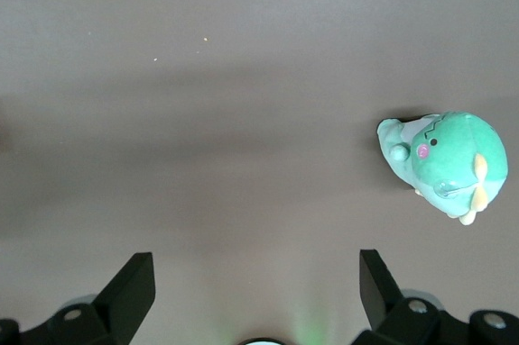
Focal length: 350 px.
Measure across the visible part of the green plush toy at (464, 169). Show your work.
True size ≈ 13.6 cm
Endpoints: (413, 122), (494, 197)
Size in the image = √((494 - 413)² + (197 - 122)²) = 110 px
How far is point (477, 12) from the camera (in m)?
0.500
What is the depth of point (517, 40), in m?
0.512
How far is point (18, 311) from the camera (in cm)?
64.1
